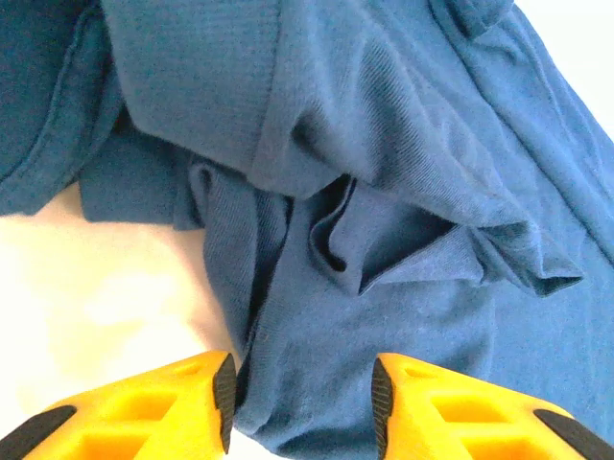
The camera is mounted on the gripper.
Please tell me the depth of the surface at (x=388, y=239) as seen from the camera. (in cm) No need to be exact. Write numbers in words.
Fourteen centimetres
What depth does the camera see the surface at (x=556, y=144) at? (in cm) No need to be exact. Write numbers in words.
Twenty-five centimetres
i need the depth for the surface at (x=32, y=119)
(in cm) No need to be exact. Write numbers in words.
Nine centimetres
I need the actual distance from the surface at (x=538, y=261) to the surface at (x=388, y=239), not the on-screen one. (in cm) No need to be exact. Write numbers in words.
Six centimetres
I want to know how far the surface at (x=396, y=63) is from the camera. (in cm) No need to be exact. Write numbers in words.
Nine centimetres
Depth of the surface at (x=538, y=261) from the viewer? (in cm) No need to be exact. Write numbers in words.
Fifteen centimetres
